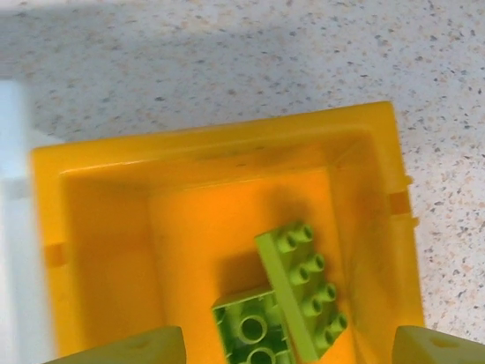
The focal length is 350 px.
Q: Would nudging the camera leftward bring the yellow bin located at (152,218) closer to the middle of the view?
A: Yes.
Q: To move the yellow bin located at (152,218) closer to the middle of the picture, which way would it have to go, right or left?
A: Right.
